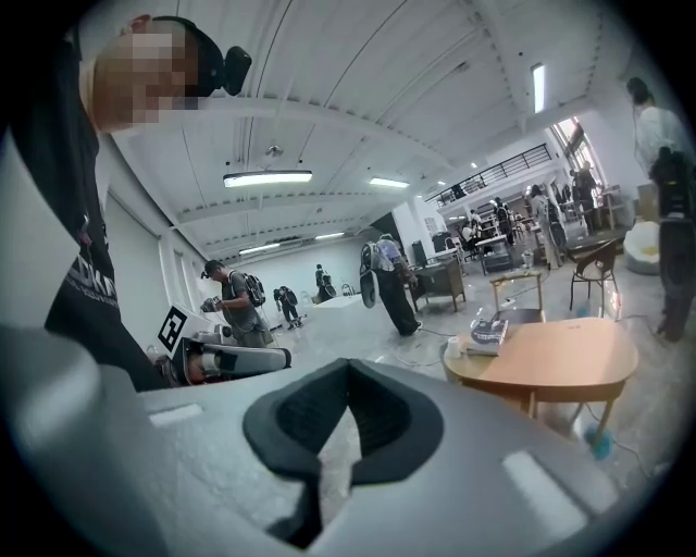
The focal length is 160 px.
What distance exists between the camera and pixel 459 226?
4.434 metres

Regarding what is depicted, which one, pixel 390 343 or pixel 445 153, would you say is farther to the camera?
pixel 445 153

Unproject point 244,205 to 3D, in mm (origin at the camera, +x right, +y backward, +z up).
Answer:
(-1907, -2552, 1335)

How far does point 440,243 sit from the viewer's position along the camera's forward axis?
4359 mm

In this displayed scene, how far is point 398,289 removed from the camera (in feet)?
6.670

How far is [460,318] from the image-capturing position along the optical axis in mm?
1982

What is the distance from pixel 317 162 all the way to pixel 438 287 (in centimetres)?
283.2

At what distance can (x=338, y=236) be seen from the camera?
5033mm

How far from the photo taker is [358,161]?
2.562m

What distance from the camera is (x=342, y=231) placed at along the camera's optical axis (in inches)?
196.16

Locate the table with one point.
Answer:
[560,359]

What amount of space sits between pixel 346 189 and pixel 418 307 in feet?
9.847

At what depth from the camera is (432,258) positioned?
4.301 meters

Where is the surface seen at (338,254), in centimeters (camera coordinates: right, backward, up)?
(-31.2, -496.7, 74.3)

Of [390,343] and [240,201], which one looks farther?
[240,201]

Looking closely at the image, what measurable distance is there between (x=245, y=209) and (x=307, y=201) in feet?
4.070

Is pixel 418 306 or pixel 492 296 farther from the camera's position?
pixel 418 306

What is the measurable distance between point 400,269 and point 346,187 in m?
2.495
